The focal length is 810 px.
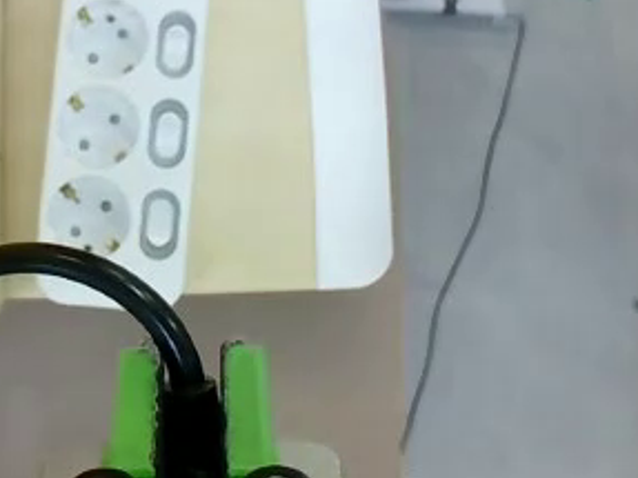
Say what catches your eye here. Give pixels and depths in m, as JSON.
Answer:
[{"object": "white power strip", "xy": [116, 132], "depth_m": 0.359}]

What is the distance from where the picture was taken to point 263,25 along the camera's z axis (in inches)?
16.24

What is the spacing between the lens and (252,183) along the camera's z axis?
41.3cm

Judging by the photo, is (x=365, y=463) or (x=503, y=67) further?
(x=503, y=67)

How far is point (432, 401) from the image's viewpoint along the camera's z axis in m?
1.47

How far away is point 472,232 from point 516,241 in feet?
0.30

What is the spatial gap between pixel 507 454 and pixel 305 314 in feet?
3.81

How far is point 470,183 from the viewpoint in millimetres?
1480

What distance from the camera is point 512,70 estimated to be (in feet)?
4.90

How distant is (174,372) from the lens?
14.1 centimetres

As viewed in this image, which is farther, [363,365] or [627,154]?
[627,154]

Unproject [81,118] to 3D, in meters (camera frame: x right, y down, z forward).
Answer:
(-0.109, -0.055, 0.357)

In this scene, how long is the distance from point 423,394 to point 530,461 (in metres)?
0.27

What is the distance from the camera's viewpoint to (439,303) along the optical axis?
4.831 feet

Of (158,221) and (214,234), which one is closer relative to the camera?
(158,221)

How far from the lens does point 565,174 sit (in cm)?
151.6

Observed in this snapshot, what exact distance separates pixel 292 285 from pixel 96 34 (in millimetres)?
161

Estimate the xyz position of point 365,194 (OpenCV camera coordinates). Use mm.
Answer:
(25, -23, 424)
